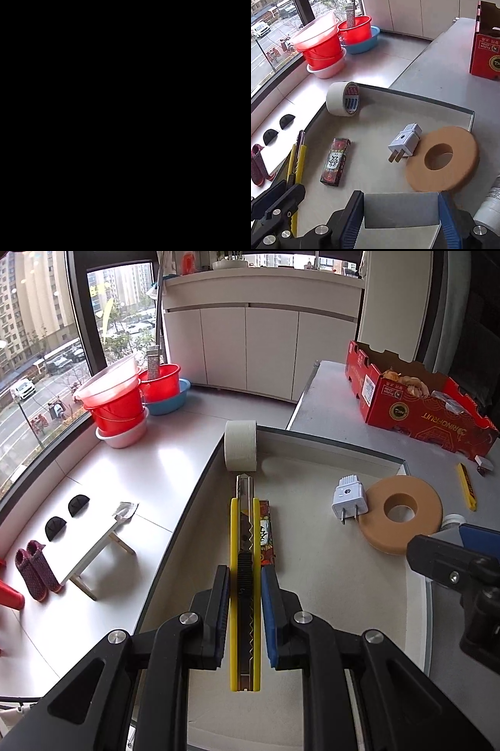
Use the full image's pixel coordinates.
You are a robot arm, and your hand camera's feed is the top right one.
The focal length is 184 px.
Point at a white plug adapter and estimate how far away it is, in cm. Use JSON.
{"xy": [404, 142], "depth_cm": 20.2}
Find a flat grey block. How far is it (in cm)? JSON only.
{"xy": [401, 210], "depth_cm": 11.8}
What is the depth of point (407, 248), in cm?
17.7
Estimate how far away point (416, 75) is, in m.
0.310
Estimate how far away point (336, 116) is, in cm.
27.0
